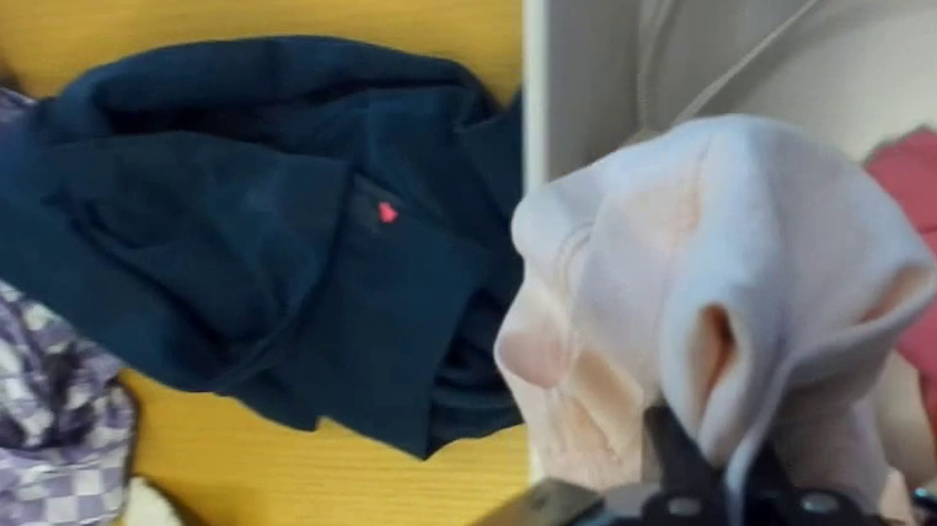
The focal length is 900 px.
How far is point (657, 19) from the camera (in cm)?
38.2
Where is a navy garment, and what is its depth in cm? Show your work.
Location: (247, 202)
Endpoints: (204, 390), (286, 37)
Size in the image = √((286 - 204)² + (390 - 37)²) = 362 px
Physical size ≈ 16.0 cm
Depth = focal length × physical size / size in the image = 900 × 16.0 / 362 = 39.8 cm
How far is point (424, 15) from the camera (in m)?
0.408
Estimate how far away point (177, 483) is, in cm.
52.9
